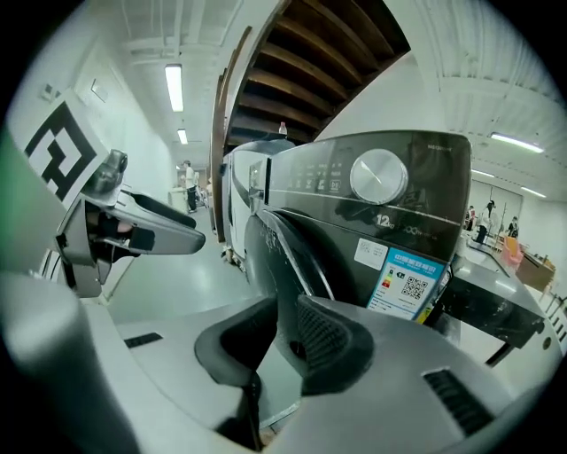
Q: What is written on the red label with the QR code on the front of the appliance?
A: The label with the QR code is mainly blue and white, not red.
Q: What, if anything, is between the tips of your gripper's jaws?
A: Edge of the dark round door
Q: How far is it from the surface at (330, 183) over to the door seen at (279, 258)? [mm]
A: 158 millimeters.
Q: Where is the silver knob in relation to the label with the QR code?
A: The silver knob is above the label, on the appliance's dark control panel.
